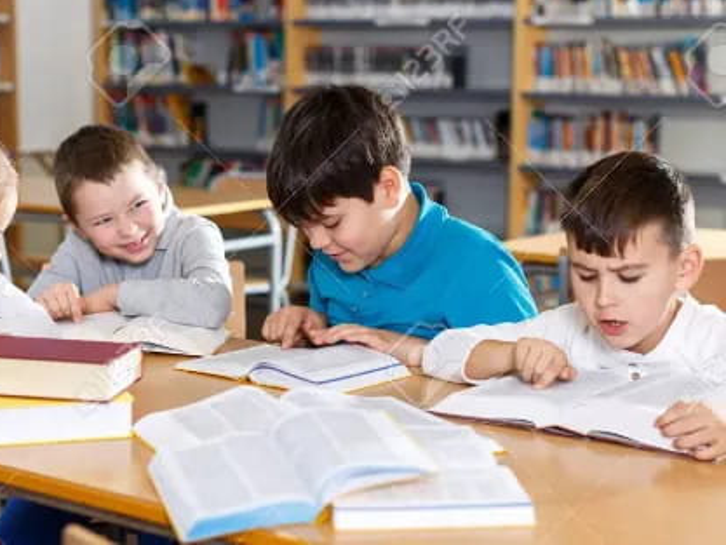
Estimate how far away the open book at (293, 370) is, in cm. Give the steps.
Edge pixels: (177, 367), (407, 368)
Actual size: about 26.8 cm
Apparent size = sqrt((407 - 177)^2 + (368 - 367)^2) = 230 px
Focal length: about 1900 px
Distance = focal length * actual size / apparent size = 1900 * 26.8 / 230 = 221.4 cm
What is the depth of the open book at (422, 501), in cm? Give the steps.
Edge pixels: (282, 395), (535, 522)
Actual size: about 25.5 cm
Apparent size = sqrt((535 - 282)^2 + (522 - 395)^2) = 283 px
Distance = focal length * actual size / apparent size = 1900 * 25.5 / 283 = 171.2 cm
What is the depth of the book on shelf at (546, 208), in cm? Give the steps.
Edge pixels: (543, 187), (543, 233)
Actual size: about 15.1 cm
Apparent size = 233 - 187 = 46 px
Distance = focal length * actual size / apparent size = 1900 * 15.1 / 46 = 623.7 cm
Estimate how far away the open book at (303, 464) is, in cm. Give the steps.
Edge pixels: (159, 500), (399, 426)
Actual size: about 23.0 cm
Apparent size = sqrt((399 - 159)^2 + (500 - 426)^2) = 251 px
Distance = focal length * actual size / apparent size = 1900 * 23.0 / 251 = 174.1 cm
